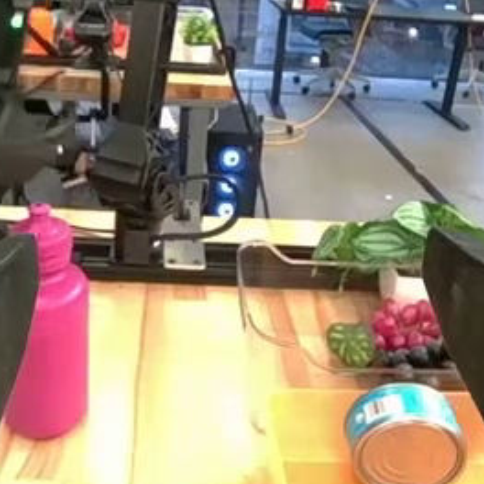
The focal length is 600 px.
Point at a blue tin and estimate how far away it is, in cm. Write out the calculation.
Position in the image: (406, 442)
Edge pixels: (352, 454), (459, 427)
Apparent span = sqrt((459 - 352)**2 + (454 - 427)**2) = 110 px
Real span ~ 7.8 cm
Distance = focal length * real span / apparent span = 600 * 7.8 / 110 = 42.5 cm
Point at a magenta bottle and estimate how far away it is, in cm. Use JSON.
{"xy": [48, 398], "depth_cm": 47.0}
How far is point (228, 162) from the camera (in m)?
2.496
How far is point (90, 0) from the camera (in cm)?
156.9
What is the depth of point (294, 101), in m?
4.572
